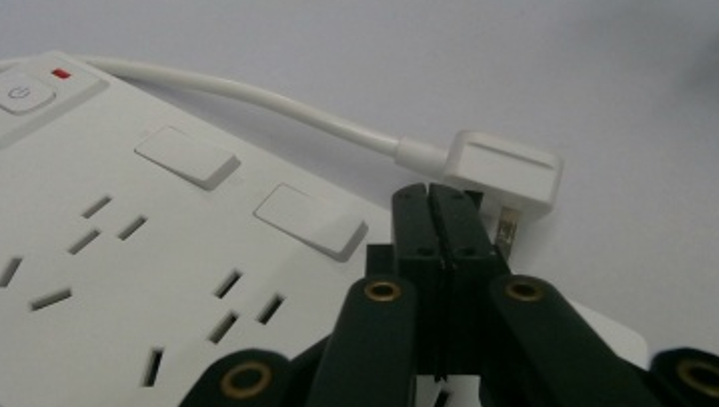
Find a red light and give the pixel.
[63, 75]
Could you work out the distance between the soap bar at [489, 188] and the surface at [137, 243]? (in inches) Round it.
No soap bar visible.
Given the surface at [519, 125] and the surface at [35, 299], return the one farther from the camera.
The surface at [519, 125].
